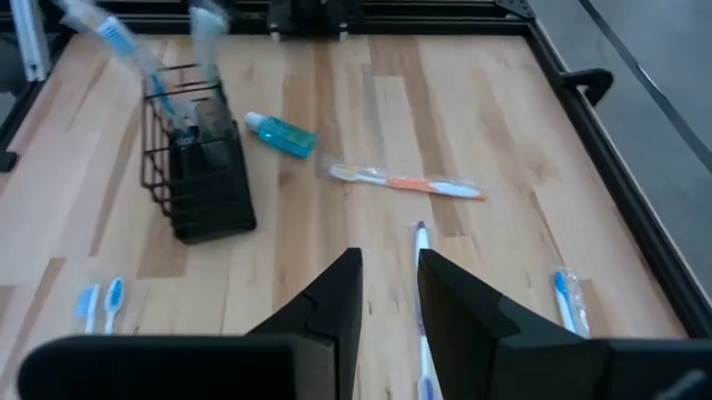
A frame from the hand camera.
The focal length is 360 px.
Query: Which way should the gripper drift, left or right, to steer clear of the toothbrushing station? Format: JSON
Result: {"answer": "right"}
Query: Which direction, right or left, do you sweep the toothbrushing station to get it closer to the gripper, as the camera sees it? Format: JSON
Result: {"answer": "right"}
